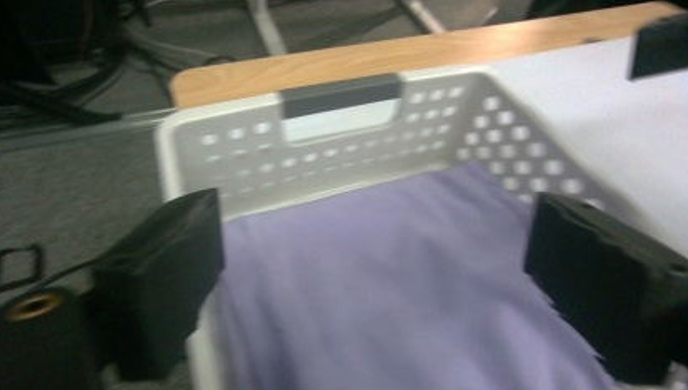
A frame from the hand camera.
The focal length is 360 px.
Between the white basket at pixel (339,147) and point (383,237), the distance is 66 mm.
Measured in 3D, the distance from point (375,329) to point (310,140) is 117 mm.
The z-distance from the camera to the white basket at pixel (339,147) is 240 mm.
